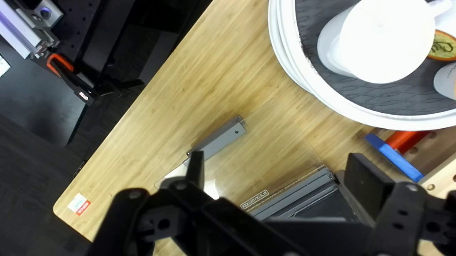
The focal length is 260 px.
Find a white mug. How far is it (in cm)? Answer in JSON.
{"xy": [387, 41], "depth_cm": 21.3}
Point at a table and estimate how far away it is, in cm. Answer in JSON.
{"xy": [242, 71], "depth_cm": 48.0}
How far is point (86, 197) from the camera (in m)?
0.589
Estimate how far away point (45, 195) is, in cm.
153.0
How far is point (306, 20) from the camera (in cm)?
28.8
